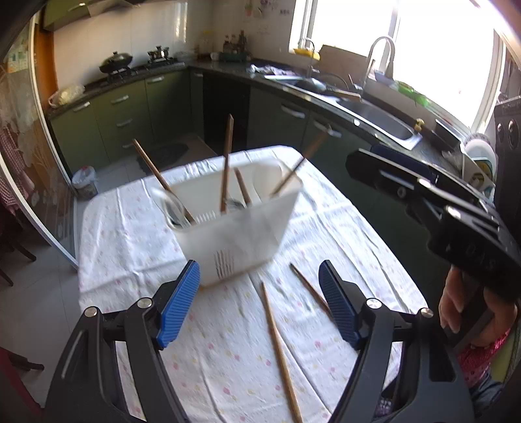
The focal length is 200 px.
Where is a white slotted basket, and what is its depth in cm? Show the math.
Pixel: (228, 244)
Edges: (177, 240), (298, 194)
Span in the image = sqrt((298 - 177)^2 + (240 - 194)^2) = 129 px
Real span ≈ 13.0 cm
Distance from the camera = focal length * real span / span in the image = 200 * 13.0 / 129 = 20.2 cm
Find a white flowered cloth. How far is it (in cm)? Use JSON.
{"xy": [221, 360], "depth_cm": 21.2}
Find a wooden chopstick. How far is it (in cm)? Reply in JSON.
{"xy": [279, 353], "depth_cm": 22.4}
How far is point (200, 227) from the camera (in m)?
0.169
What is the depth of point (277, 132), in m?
0.921
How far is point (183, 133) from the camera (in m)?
1.772
